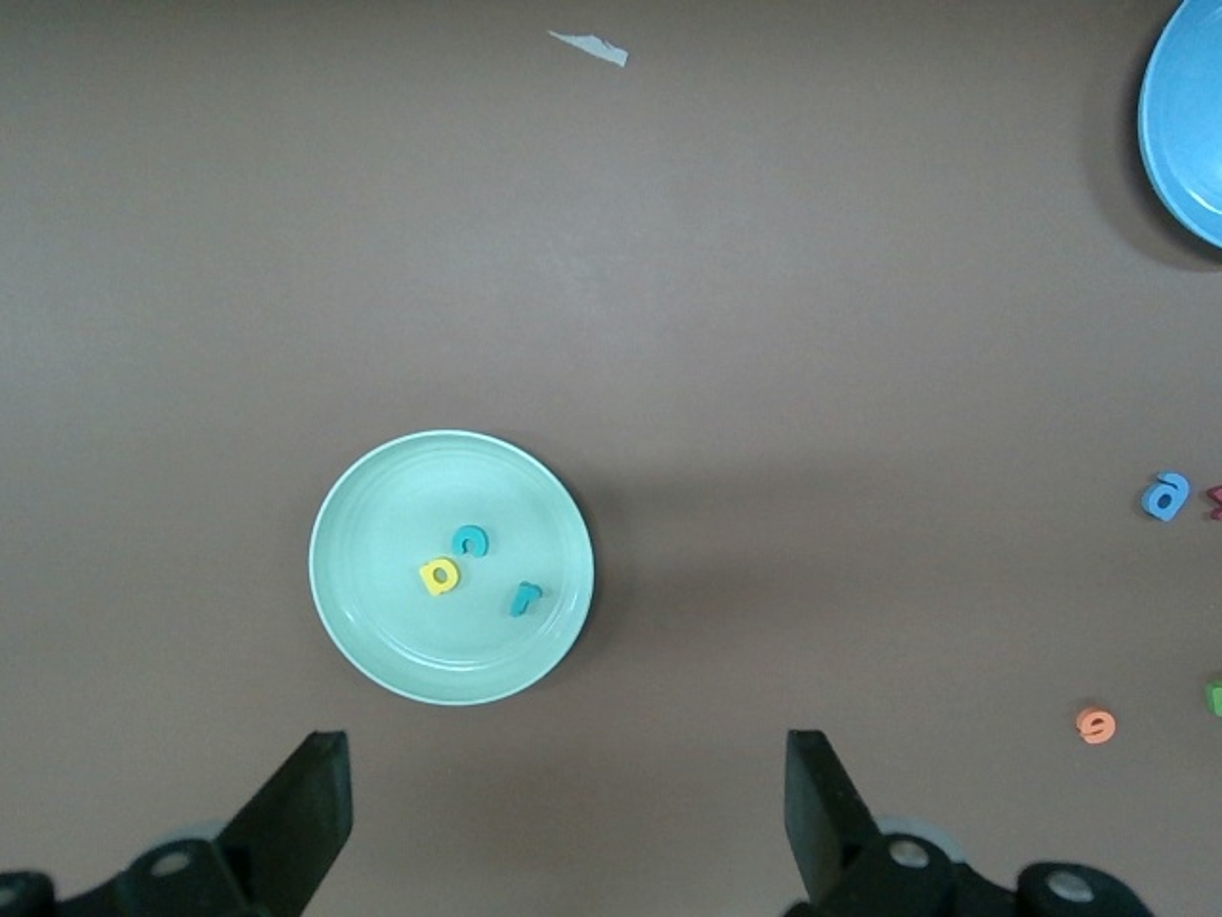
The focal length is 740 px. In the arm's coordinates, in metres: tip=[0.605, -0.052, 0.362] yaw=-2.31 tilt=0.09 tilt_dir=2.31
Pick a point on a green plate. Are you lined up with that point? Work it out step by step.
Green plate: pixel (478, 640)
Where the gripper would land: (606, 465)
Offset right in the image ≈ -0.096 m
Offset up in the image ≈ -0.127 m
Image right, in the arm's axes = (cos(yaw), sin(yaw)) = (cos(-2.31), sin(-2.31)) = (-0.674, -0.739)
Image up, in the arm's axes = (-sin(yaw), cos(yaw)) = (0.739, -0.674)
Move = offset right × image right + offset up × image up = -0.096 × (-0.674, -0.739) + (-0.127) × (0.739, -0.674) = (-0.029, 0.157) m
Goal = tip + move = (0.605, -0.052) + (-0.029, 0.157) = (0.576, 0.105) m
Length of the move = √((-0.029)² + 0.157²) = 0.160 m
Lined up (within 0.02 m)? 0.160 ≥ 0.02, so no
